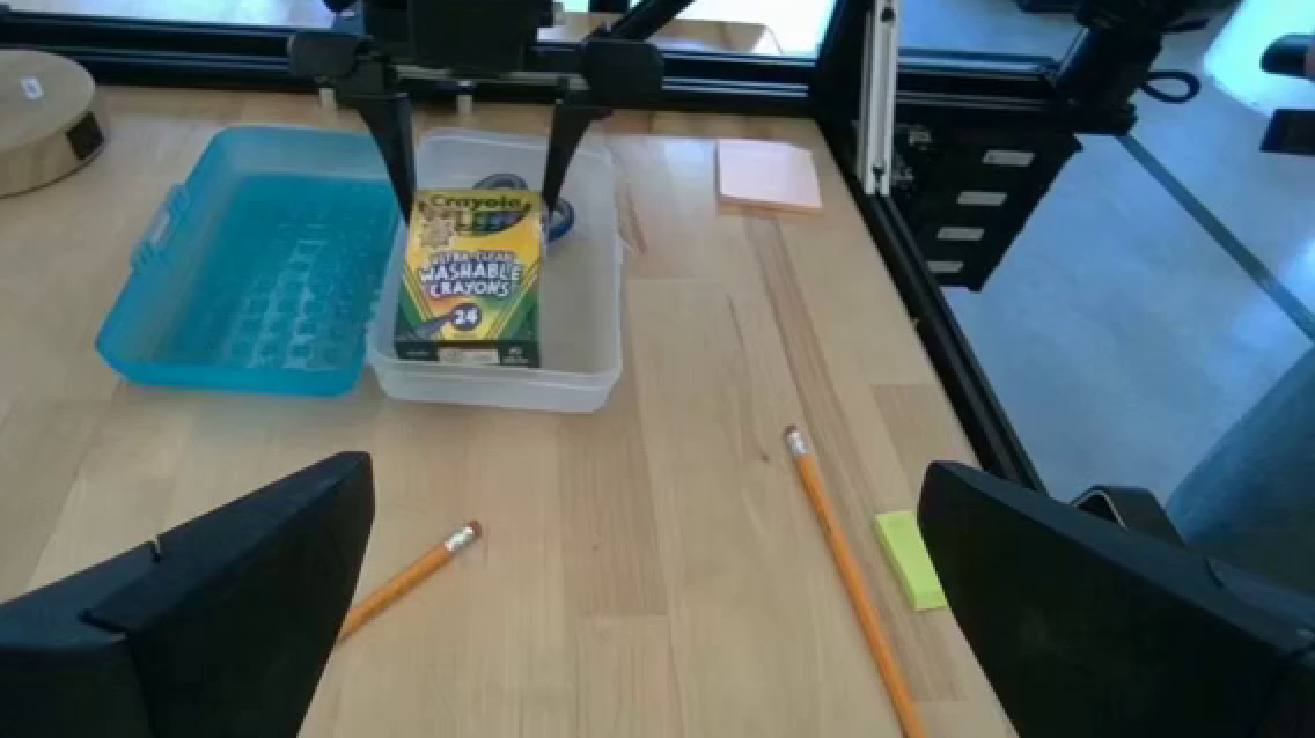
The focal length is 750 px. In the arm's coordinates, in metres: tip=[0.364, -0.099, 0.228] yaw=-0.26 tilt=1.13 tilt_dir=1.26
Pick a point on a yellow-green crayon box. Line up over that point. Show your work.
Yellow-green crayon box: at (473, 251)
Where the gripper would land: below the picture
Offset right in the picture ~ -0.051 m
Offset up in the picture ~ 0.251 m
Picture right, in the arm's axes = (cos(yaw), sin(yaw)) = (cos(-0.26), sin(-0.26)) = (0.966, -0.257)
Picture up, in the arm's axes = (-sin(yaw), cos(yaw)) = (0.257, 0.966)
Move = offset right * picture right + offset up * picture up = -0.051 * (0.966, -0.257) + 0.251 * (0.257, 0.966) = (0.015, 0.256) m
Target = tip + move = (0.364, -0.099) + (0.015, 0.256) = (0.379, 0.157) m
Distance to move = sqrt(0.015**2 + 0.256**2) = 0.256 m
Lined up to begin with (within 0.02 m)? 0.256 >= 0.02, so no
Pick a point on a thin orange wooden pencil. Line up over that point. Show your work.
Thin orange wooden pencil: at (855, 581)
Where the gripper would land: below the picture
Offset right in the picture ~ 0.143 m
Offset up in the picture ~ 0.113 m
Picture right, in the arm's axes = (cos(yaw), sin(yaw)) = (cos(-0.26), sin(-0.26)) = (0.966, -0.257)
Picture up, in the arm's axes = (-sin(yaw), cos(yaw)) = (0.257, 0.966)
Move = offset right * picture right + offset up * picture up = 0.143 * (0.966, -0.257) + 0.113 * (0.257, 0.966) = (0.167, 0.072) m
Target = tip + move = (0.364, -0.099) + (0.167, 0.072) = (0.531, -0.027) m
Distance to move = sqrt(0.167**2 + 0.072**2) = 0.182 m
Lined up to begin with (within 0.02 m)? 0.182 >= 0.02, so no
